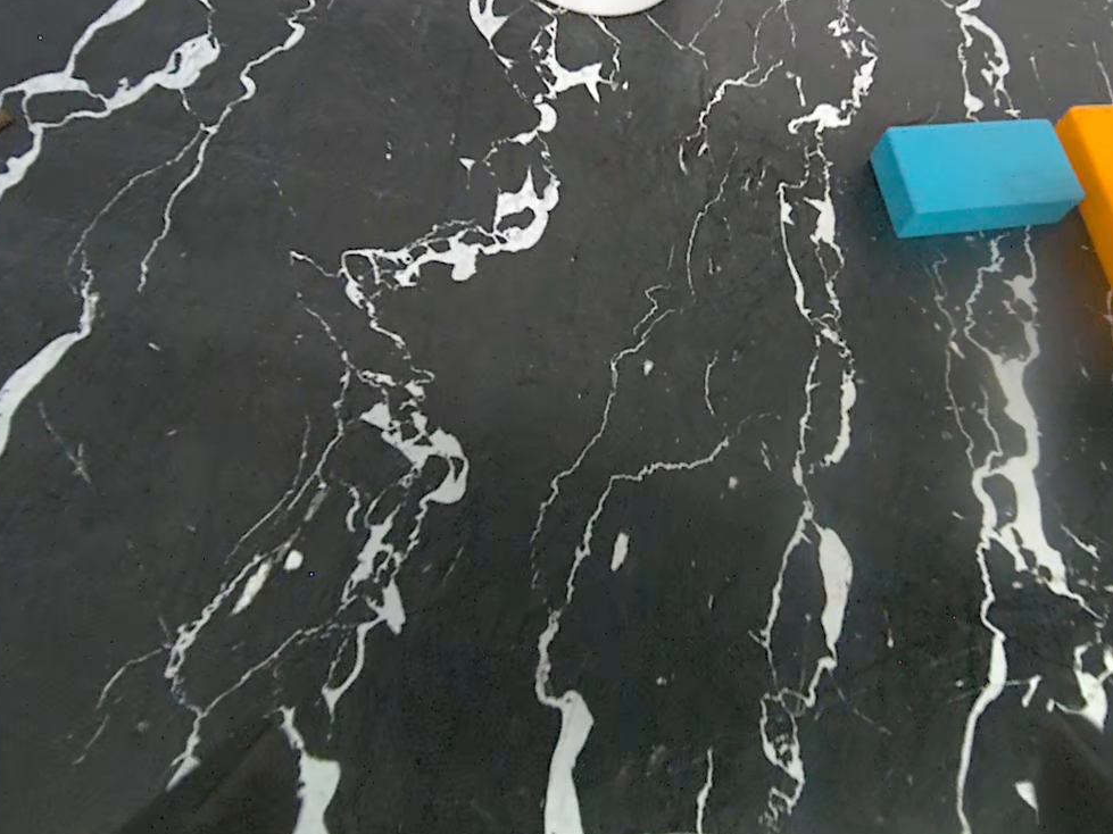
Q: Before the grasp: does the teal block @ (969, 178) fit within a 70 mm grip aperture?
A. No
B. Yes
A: B. Yes
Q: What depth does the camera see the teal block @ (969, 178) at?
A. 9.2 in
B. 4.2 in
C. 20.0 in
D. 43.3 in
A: A. 9.2 in
